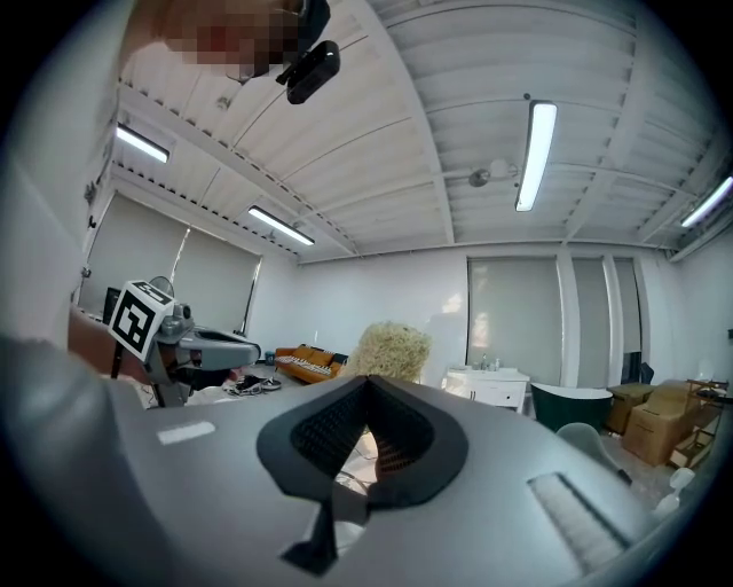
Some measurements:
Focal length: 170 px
sensor-to-spot at pixel [314, 289] distance: 4.00 meters
farther target (the spot at pixel [439, 140], the spot at pixel [245, 319]): the spot at pixel [245, 319]
distance camera to the spot at pixel [367, 186]: 1.87 meters
true distance the spot at pixel [479, 161] to the spot at pixel [367, 186]: 1.24 meters
the spot at pixel [466, 212] camera depth: 2.02 meters
depth at the spot at pixel [257, 165]: 1.54 meters
